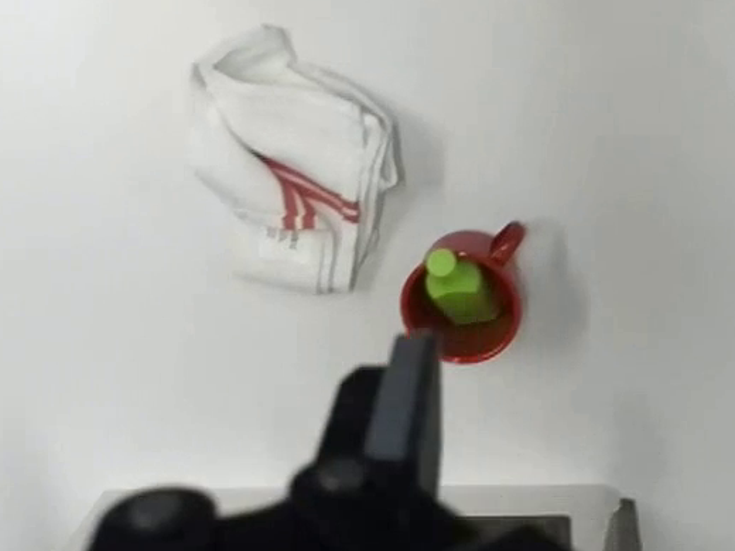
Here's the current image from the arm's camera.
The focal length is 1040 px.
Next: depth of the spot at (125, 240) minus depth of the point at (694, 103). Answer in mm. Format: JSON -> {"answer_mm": 96}
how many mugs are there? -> One
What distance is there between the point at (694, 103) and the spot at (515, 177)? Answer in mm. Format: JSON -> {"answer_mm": 109}
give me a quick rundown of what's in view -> A crumpled white cloth with red stripes lies on a white surface, with a red mug to its lower right. A green bottle-like item is sitting inside the mug. Dark, blurry gripper parts show at the bottom of the frame.
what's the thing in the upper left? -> White cloth with red stripes
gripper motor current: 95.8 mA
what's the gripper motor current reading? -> The gripper motor current is 95.8 mA.
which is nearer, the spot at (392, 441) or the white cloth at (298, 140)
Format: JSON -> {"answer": "spot at (392, 441)"}
